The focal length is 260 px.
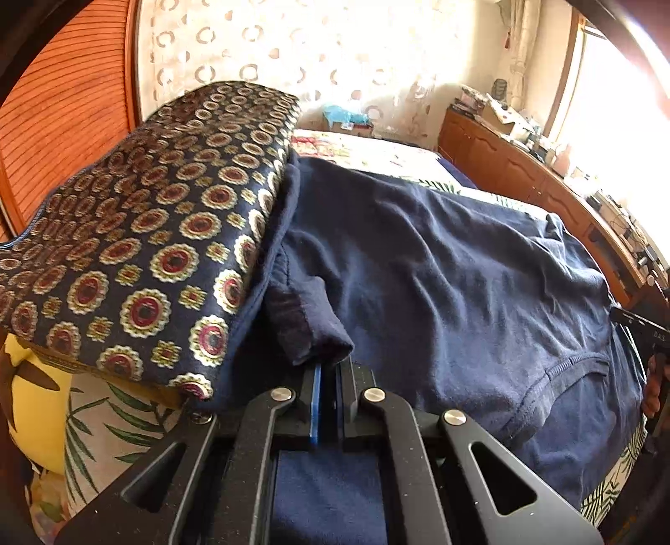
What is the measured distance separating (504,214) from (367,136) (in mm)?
1604

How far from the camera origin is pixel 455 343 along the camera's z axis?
141 mm

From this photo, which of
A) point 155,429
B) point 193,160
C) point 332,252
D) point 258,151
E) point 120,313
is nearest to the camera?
point 120,313

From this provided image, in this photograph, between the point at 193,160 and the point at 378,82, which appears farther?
the point at 378,82

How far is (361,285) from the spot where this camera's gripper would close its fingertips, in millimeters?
47

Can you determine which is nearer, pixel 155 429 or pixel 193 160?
pixel 155 429

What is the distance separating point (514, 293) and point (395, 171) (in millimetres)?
909

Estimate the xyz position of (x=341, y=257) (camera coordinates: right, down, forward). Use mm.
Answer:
(9, -16, 167)

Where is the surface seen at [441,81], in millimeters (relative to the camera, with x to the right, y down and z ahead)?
(878, -1558, 1425)

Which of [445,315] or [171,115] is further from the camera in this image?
[171,115]

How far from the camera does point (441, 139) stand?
179.9 cm

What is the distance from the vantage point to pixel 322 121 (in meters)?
1.66

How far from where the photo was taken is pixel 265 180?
131mm

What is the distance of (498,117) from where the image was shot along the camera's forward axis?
3.878 feet

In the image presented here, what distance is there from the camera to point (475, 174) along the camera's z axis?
4.970 ft

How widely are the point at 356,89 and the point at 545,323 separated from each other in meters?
1.95

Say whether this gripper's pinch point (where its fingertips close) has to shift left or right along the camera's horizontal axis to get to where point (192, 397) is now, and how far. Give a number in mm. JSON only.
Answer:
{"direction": "left", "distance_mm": 42}

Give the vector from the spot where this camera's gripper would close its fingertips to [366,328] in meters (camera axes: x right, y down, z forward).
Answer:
(0.021, -0.009, 0.012)

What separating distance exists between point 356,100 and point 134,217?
6.522 feet

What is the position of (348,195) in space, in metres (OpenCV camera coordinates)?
(0.016, -0.068, 0.194)

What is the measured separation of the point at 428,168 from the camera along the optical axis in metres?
1.06

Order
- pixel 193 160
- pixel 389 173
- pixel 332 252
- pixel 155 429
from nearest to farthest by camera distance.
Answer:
pixel 155 429, pixel 193 160, pixel 332 252, pixel 389 173

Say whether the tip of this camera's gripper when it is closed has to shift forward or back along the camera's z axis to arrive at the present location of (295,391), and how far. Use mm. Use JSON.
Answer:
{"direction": "back", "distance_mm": 48}

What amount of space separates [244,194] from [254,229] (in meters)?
0.02

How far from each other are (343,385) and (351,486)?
0.197 ft

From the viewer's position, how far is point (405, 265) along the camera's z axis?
0.540 feet

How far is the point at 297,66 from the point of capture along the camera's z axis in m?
1.32
